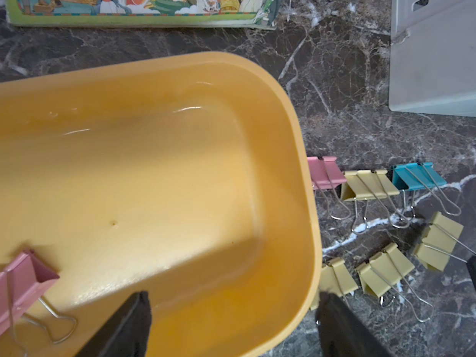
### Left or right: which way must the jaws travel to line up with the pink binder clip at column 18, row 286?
Left

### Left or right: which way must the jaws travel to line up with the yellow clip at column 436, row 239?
Right

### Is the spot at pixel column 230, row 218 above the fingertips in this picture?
Yes

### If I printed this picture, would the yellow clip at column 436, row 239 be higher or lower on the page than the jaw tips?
Higher

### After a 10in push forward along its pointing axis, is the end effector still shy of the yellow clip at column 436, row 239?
No

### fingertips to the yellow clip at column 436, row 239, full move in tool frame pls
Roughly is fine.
22cm to the right, 11cm down, 15cm forward

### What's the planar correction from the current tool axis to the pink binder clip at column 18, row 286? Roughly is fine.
13cm to the left, 4cm down

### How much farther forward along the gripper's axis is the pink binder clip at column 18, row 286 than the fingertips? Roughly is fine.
Approx. 4cm

